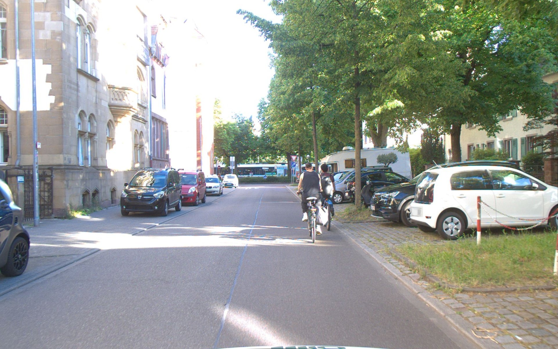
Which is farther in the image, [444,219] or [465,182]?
[465,182]

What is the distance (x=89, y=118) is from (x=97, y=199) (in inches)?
129

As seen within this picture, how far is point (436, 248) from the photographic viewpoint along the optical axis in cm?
854

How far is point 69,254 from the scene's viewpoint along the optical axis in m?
9.30

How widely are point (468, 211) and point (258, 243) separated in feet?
14.9

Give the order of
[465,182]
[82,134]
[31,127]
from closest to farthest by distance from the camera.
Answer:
[465,182] < [31,127] < [82,134]

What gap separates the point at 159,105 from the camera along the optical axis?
32.3 meters

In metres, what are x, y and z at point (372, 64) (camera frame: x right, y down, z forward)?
(2.83, -3.16, 14.09)

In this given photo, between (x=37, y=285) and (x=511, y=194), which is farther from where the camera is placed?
(x=511, y=194)

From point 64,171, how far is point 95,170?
292 centimetres

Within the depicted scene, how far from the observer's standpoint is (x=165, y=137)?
34657 millimetres

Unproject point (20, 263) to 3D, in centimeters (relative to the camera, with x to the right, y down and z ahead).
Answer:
(-402, 132, 737)

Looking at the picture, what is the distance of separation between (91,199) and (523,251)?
16441 millimetres

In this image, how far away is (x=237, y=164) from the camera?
76.9 meters

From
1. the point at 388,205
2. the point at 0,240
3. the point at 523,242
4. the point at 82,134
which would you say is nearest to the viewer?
the point at 0,240

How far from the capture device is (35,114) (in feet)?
55.4

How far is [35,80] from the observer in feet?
47.2

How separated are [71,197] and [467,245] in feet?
46.3

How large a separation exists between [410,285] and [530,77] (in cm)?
1592

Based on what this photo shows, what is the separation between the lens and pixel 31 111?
1690 cm

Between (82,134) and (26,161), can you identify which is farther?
(82,134)

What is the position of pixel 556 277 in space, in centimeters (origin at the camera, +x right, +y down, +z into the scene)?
(362, 128, 610)

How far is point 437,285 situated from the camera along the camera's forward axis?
20.5 feet
